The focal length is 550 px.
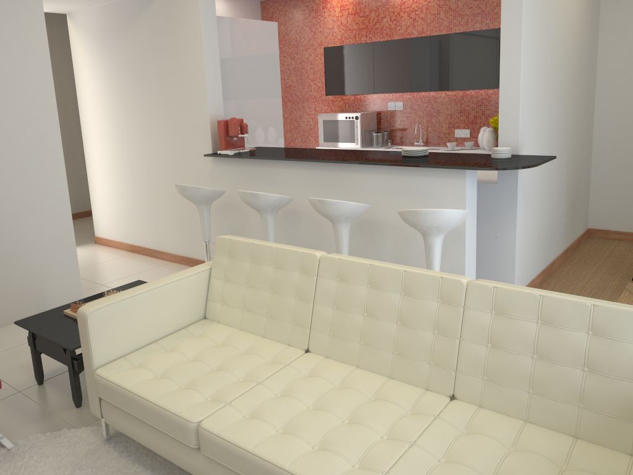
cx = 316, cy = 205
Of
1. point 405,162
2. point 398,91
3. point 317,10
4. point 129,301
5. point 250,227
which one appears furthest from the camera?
point 317,10

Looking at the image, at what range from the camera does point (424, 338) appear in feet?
7.86

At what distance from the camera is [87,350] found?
271 centimetres

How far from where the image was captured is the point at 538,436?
2.02 m

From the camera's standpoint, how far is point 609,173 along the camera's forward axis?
598cm

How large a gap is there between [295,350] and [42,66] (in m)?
3.30

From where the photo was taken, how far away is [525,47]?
13.1 feet

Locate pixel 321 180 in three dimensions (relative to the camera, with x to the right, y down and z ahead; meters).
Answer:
(0.04, -0.20, 4.49)

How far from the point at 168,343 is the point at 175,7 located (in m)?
3.48

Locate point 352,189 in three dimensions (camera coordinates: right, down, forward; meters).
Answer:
(0.29, -0.12, 4.31)

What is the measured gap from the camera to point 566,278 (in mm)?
4946

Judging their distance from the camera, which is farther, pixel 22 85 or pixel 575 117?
pixel 575 117

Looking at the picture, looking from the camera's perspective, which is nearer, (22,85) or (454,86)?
(22,85)

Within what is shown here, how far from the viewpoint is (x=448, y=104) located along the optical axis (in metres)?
6.97

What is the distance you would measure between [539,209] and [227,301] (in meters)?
2.88

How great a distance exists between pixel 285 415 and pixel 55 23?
24.9 ft

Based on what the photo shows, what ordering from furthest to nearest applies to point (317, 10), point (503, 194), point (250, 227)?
point (317, 10)
point (250, 227)
point (503, 194)

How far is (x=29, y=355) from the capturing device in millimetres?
3881

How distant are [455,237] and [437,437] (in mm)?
1977

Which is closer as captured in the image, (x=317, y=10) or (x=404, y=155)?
(x=404, y=155)

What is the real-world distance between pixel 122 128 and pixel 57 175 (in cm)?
156

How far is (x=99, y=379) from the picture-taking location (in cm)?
265

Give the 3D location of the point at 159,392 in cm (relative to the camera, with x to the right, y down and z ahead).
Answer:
(-71, 84, 247)
